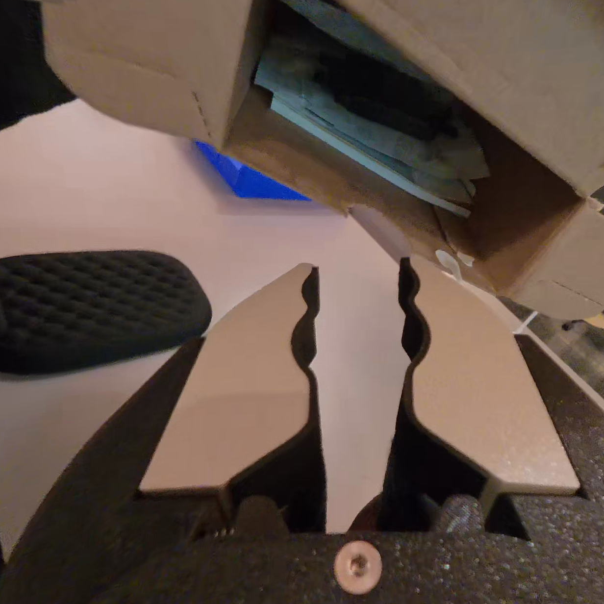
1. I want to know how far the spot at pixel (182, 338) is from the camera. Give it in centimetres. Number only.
39.8
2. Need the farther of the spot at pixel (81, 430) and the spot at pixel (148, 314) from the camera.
spot at pixel (148, 314)
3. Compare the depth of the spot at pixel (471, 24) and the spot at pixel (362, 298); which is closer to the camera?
spot at pixel (471, 24)
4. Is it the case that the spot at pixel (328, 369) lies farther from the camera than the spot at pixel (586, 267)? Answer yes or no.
yes
